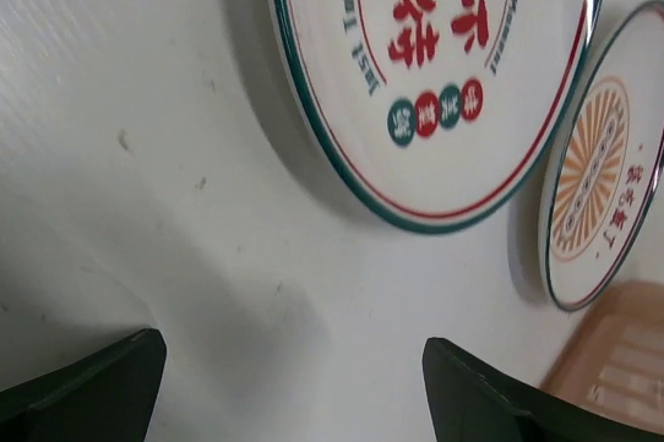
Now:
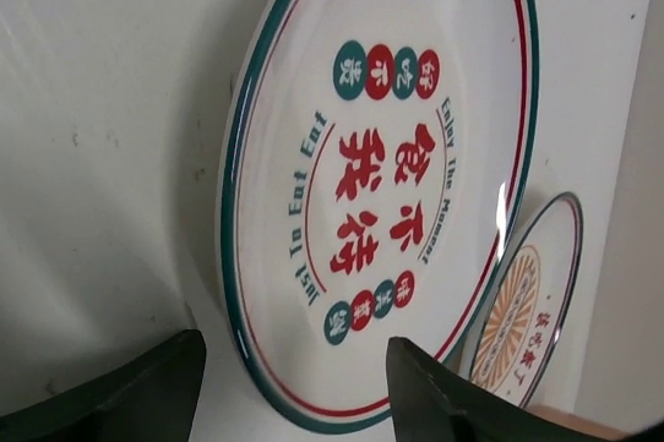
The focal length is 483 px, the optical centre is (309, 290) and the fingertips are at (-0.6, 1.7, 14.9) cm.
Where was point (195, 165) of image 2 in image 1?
out of view
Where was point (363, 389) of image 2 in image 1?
[435, 198]
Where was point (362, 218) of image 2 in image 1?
[418, 0]
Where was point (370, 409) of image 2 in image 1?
[445, 217]
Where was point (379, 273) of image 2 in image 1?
[442, 74]
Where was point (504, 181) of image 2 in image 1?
out of view
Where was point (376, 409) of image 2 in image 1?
[452, 218]
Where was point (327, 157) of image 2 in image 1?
out of view
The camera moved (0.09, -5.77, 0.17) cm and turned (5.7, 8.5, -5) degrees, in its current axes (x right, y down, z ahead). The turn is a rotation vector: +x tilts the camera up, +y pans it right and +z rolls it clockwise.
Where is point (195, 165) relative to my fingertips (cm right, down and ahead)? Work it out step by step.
Match in image 1: out of view, so can't triangulate
Estimated depth: about 13.2 cm
Right of the camera = (x - centre x) * depth / focal length = (195 - 309) * 13.2 / 483 = -3.1 cm
Down from the camera = (y - centre y) * depth / focal length = (165 - 290) * 13.2 / 483 = -3.4 cm
From the fingertips = (right, down, depth) - fingertips = (-3.1, -3.4, 13.2) - (-0.6, 1.7, 14.9) = (-2.5, -5.1, -1.7) cm
Would the fingertips close on that exact spot? no
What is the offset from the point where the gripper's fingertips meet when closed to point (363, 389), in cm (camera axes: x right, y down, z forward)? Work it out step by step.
Match in image 1: (435, 198)
Lens distortion: small
Without the rotation = (435, 198) rotated by (-5.7, -8.5, 5) degrees = (365, 257)
Disparity in y = 257 - 389 = -132 px
Pixels from centre = 257 - 290 = -33 px
Depth = (focal length * move down - pixels from centre * move ahead) / disparity = (483 * (-5.77) - (-33) * 0.17) / (-132) = (-2786.91 - (-5.61)) / (-132) = -2781.3 / (-132) = 21.1 cm
Right of the camera = (x - centre x) * depth / focal length = (363 - 309) * 21.1 / 483 = 2.4 cm
Down from the camera = (y - centre y) * depth / focal length = (389 - 290) * 21.1 / 483 = 4.3 cm
From the fingertips = (right, down, depth) - fingertips = (2.4, 4.3, 21.1) - (-0.6, 1.7, 14.9) = (3.0, 2.6, 6.2) cm
Would the fingertips close on that exact spot? no
